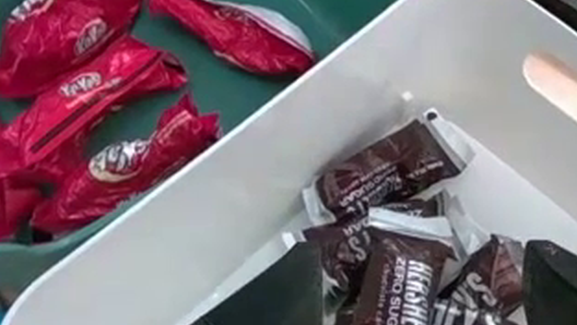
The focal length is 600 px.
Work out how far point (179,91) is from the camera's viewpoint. 275mm
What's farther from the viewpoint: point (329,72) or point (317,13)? Point (317,13)
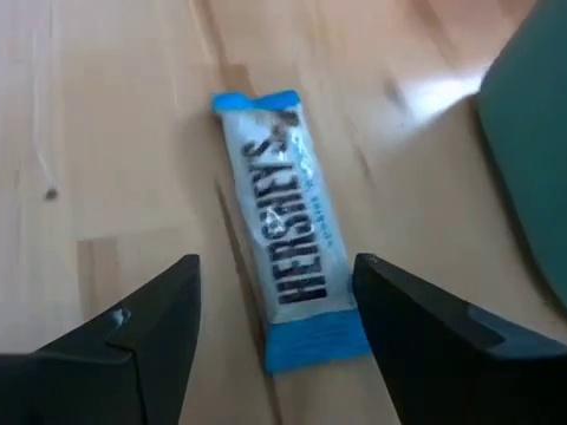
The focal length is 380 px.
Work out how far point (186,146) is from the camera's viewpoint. 131mm
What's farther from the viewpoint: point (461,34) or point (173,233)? Point (461,34)
